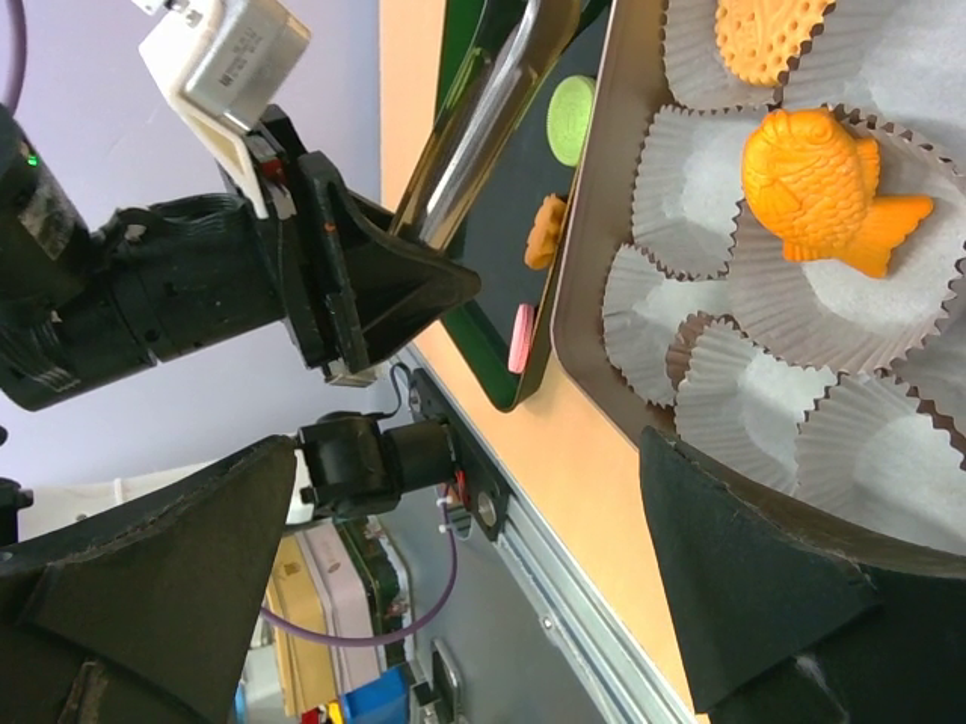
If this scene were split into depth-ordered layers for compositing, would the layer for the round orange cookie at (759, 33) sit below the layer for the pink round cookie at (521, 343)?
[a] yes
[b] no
b
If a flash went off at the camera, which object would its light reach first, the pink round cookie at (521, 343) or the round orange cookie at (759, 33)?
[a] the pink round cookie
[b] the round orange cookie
b
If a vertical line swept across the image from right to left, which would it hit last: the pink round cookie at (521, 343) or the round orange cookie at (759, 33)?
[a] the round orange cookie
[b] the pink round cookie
b
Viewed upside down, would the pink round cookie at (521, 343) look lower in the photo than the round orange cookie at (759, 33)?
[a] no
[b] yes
a
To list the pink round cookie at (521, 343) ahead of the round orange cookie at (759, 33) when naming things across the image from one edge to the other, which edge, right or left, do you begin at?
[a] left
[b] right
a
